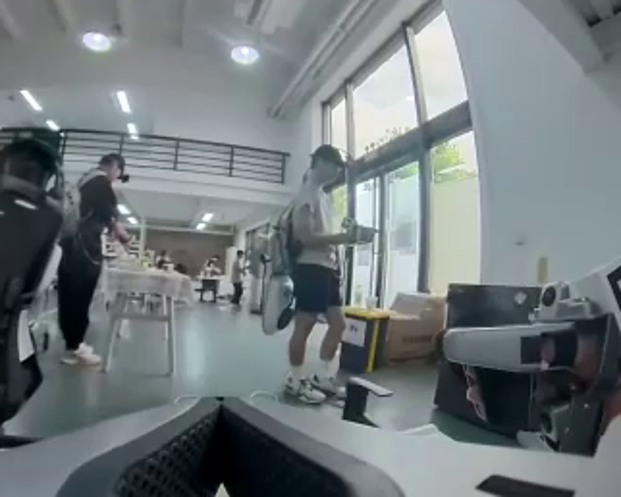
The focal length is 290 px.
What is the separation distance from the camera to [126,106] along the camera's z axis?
479.4 centimetres

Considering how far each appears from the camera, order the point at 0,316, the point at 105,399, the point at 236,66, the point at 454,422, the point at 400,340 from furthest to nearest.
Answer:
1. the point at 236,66
2. the point at 400,340
3. the point at 454,422
4. the point at 105,399
5. the point at 0,316

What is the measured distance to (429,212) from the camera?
3.603 metres

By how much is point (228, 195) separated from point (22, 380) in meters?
5.611

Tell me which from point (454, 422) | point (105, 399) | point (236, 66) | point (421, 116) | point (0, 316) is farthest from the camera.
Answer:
point (236, 66)

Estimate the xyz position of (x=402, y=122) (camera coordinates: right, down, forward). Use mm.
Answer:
(1342, -1739, 4043)

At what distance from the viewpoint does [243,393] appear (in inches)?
69.42

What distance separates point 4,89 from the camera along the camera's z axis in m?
3.343

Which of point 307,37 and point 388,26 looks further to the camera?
point 307,37

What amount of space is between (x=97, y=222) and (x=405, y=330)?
2.856 meters

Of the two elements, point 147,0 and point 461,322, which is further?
point 147,0

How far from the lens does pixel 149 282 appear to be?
1651mm

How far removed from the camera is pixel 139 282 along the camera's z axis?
1616 millimetres

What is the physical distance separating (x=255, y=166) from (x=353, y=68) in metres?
2.809

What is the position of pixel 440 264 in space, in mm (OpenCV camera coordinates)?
(1519, 183, 3458)

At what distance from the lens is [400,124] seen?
4088mm

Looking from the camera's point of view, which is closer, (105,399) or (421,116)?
(105,399)

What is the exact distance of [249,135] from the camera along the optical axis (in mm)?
6158

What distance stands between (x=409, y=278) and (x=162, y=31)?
635.9 centimetres

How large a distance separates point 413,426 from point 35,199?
2.110m

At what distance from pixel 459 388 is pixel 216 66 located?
6805 millimetres

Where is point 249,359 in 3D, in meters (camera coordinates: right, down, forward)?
(-0.524, 1.035, 2.558)

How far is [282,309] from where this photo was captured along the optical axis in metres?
2.028
